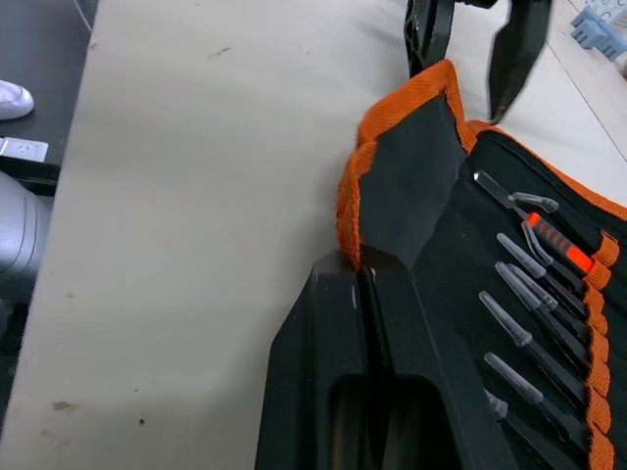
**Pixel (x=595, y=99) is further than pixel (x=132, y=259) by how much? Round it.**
About 24 centimetres.

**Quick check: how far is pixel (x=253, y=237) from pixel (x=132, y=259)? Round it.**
About 3 centimetres.

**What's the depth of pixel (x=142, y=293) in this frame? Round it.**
About 10 centimetres.

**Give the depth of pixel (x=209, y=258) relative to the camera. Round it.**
About 11 centimetres.

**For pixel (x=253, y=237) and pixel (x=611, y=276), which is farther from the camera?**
Pixel (x=611, y=276).

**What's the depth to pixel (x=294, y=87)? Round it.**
About 16 centimetres.

